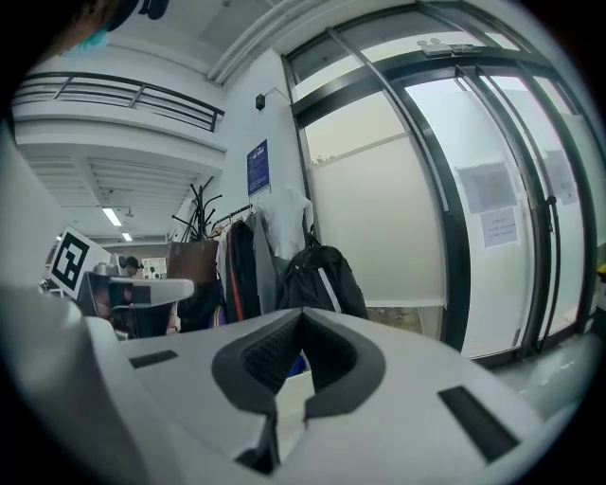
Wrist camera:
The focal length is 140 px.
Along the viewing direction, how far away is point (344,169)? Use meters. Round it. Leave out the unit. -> 1.08
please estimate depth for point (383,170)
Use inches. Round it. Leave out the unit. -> 35
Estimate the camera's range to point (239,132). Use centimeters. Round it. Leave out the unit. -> 139
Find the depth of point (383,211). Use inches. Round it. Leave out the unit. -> 36
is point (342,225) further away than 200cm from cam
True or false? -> False
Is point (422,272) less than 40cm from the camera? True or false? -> False
